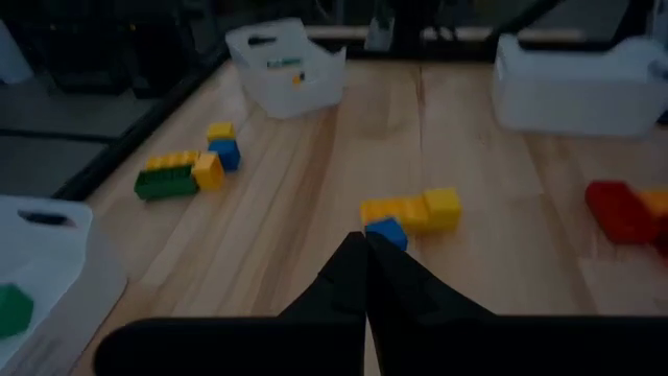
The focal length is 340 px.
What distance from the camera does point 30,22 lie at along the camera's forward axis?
7.500ft

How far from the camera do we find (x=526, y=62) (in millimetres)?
498

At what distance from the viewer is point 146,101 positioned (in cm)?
241.6

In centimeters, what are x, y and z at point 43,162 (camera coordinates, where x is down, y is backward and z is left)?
(-16.9, -193.6, 169.6)

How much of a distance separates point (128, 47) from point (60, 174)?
0.950 metres

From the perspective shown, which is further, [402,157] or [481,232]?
[402,157]

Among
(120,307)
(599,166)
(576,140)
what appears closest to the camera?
(120,307)

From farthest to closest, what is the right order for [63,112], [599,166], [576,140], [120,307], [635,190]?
[63,112] → [576,140] → [599,166] → [635,190] → [120,307]

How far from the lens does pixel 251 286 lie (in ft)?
0.985

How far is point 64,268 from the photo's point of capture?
0.316m

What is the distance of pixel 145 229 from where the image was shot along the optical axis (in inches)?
14.05

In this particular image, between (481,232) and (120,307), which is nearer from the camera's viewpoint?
(120,307)

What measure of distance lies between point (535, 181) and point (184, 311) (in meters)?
0.386

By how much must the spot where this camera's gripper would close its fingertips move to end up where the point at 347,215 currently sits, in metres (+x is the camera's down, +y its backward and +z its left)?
(0.006, -0.248, -0.001)

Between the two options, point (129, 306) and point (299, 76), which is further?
point (299, 76)

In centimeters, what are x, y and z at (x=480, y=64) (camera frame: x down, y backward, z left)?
(-23.2, -61.4, -26.4)

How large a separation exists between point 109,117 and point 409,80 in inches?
94.27

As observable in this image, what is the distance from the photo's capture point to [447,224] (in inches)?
12.96

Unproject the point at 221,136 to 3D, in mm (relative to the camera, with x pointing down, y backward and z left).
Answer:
(-70, -431, 146)

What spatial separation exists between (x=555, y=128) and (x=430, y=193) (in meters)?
0.238

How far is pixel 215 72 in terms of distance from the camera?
646mm

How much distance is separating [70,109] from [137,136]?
8.398 ft

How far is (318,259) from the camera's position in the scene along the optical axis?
1.045ft

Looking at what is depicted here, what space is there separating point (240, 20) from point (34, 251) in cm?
339.8

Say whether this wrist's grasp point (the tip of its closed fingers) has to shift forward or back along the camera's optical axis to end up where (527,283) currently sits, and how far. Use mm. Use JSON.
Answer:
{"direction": "forward", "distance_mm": 179}

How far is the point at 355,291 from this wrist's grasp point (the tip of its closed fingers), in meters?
0.043

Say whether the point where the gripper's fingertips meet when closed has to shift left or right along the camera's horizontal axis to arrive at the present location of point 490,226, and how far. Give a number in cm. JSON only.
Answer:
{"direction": "right", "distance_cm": 14.4}
